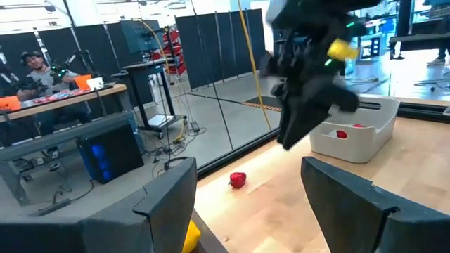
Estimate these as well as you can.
1. My camera shows the red pepper at (238, 176); should I move up or down in this frame to point straight at it?
down
2. In the direction the gripper is pointing, how far off is the red pepper at (238, 176), in inches?
11.6in
